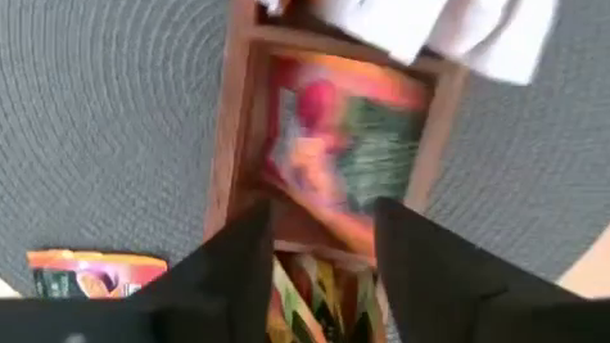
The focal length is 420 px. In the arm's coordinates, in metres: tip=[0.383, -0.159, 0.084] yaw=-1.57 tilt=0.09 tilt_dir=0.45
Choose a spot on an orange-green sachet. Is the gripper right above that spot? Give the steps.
Orange-green sachet: pixel (343, 149)
Spot straight below the gripper: (320, 161)
Offset right in the image ~ 0.009 m
Offset up in the image ~ 0.005 m
Image right, in the arm's axes = (cos(yaw), sin(yaw)) = (cos(-1.57), sin(-1.57)) = (0.001, -1.000)
Image up, in the arm's axes = (-sin(yaw), cos(yaw)) = (1.000, 0.001)
Move = offset right * image right + offset up * image up = 0.009 * (0.001, -1.000) + 0.005 * (1.000, 0.001) = (0.005, -0.009) m
Goal = tip + move = (0.383, -0.159) + (0.005, -0.009) = (0.388, -0.168) m
Length of the move = sqrt(0.005**2 + (-0.009)**2) = 0.010 m
Lined up (within 0.02 m)? 0.010 < 0.02, so yes
